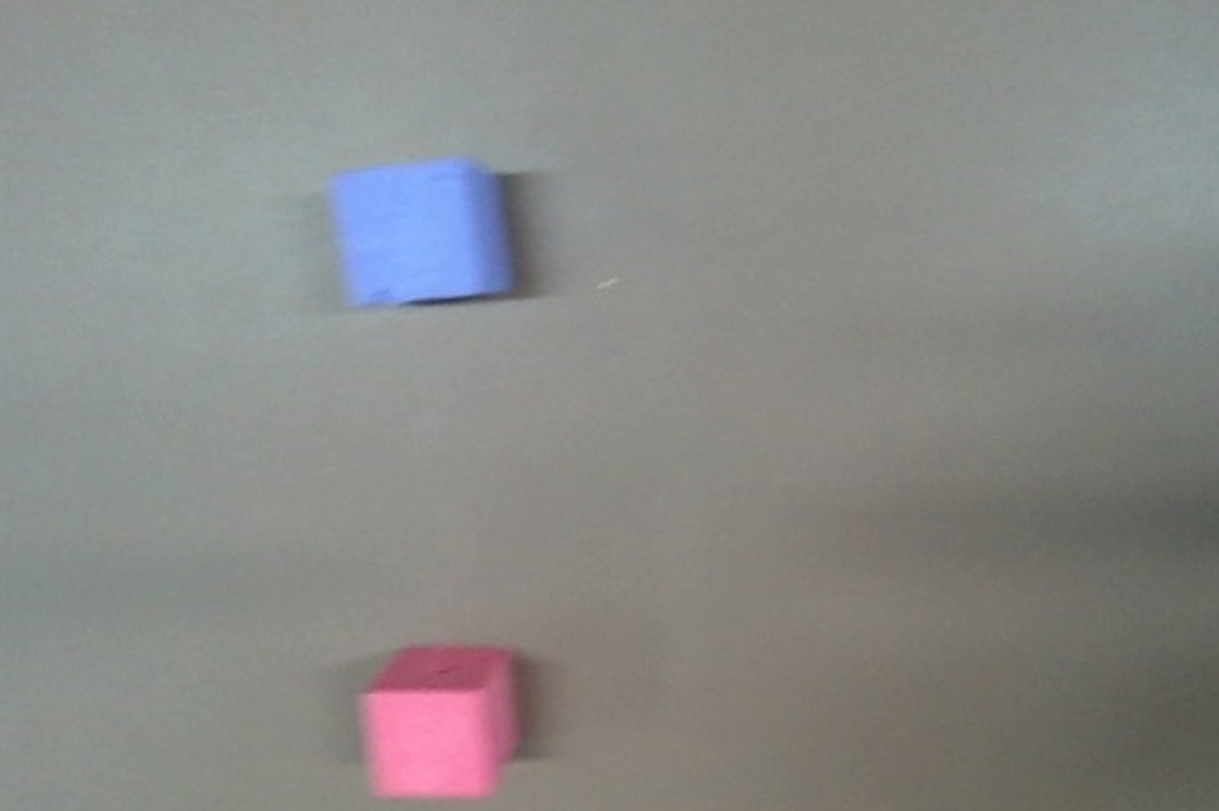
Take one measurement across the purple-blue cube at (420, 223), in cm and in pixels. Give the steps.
Real size ≈ 5.8 cm
Edges: (413, 165), (429, 299)
Size in the image = √((429 - 413)² + (299 - 165)²) = 135 px
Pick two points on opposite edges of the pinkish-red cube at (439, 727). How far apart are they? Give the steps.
Real size ≈ 8.1 cm
Edges: (439, 646), (439, 796)
Size in the image = 796 - 646 = 150 px
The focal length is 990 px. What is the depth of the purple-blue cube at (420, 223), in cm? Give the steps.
Depth = focal length × real size / size in the image = 990 × 5.8 / 135 = 42.5 cm
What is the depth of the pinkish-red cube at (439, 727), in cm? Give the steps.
Depth = focal length × real size / size in the image = 990 × 8.1 / 150 = 53.5 cm
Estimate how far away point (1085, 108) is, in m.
0.469
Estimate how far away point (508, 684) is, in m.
0.551
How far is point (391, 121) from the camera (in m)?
0.486
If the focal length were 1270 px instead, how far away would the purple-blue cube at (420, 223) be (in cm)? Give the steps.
Depth = focal length × real size / size in the image = 1270 × 5.8 / 135 = 54.6 cm
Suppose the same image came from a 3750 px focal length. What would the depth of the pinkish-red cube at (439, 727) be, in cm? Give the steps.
Depth = focal length × real size / size in the image = 3750 × 8.1 / 150 = 202.5 cm
